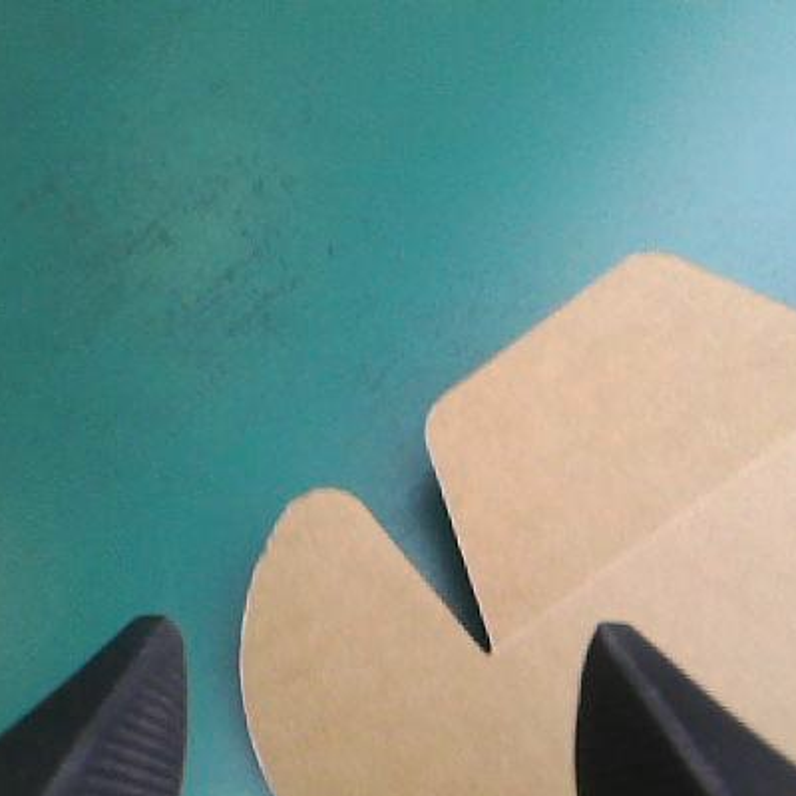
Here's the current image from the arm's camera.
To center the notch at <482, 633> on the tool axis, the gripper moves 4.4cm to the right and 14.8cm down.
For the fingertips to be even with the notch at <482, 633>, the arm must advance 24.7cm.
